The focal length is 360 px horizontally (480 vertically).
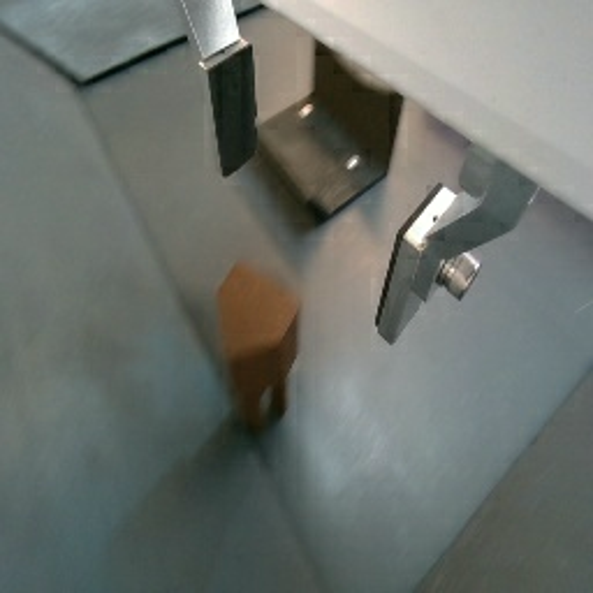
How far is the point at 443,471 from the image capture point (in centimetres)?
24.5

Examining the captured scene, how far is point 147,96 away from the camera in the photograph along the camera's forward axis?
0.422 m

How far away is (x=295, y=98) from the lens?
0.417 meters

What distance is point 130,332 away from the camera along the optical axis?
0.776 ft

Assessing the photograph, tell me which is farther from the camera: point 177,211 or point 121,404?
point 177,211

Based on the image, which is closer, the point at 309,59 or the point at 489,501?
the point at 489,501

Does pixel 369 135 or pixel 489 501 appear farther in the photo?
pixel 369 135

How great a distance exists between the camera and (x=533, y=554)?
0.192 m

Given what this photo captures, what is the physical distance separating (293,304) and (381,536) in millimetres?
134

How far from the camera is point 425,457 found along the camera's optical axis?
249mm

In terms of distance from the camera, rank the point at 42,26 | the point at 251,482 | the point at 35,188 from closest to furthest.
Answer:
1. the point at 251,482
2. the point at 35,188
3. the point at 42,26

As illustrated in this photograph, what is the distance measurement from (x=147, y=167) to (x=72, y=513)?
0.921 ft

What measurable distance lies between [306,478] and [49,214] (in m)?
0.231

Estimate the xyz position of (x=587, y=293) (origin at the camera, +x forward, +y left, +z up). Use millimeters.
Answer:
(305, -253, 2)

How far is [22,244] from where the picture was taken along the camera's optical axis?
226 mm

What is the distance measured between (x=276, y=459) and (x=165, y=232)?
187 mm

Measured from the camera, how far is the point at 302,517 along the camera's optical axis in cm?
23.4

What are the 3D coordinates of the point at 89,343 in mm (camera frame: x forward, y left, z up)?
(210, 118, -21)

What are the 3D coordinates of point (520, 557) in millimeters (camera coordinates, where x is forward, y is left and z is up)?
(195, -125, -107)

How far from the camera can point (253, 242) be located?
33.0 centimetres

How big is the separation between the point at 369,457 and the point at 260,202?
20.0cm

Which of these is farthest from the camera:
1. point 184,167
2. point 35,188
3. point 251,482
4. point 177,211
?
point 184,167

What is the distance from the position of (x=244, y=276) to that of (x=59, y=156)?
23.1cm
